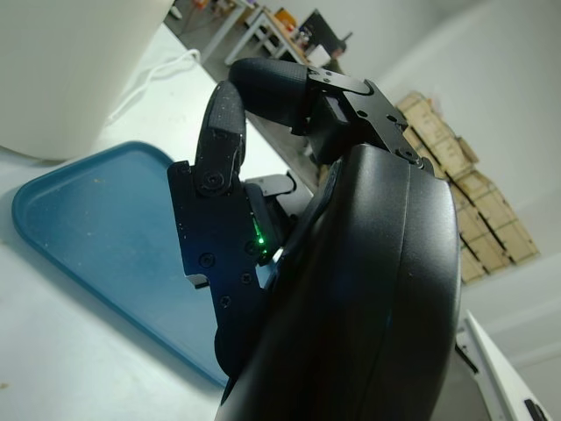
Give me the range from the camera to the point at (458, 154).

2713 mm from the camera.

Tell me the distance between the camera and the point at (13, 297).

It's 153 mm away.

distance from camera to the point at (446, 135)?

I'd estimate 2677 mm.

Quick one: depth of the point at (236, 336)?

The depth is 69 mm.

distance from camera to the point at (293, 53)?

That's 2345 mm.

Is distance camera to the point at (134, 83) smaller than 280 mm?

no

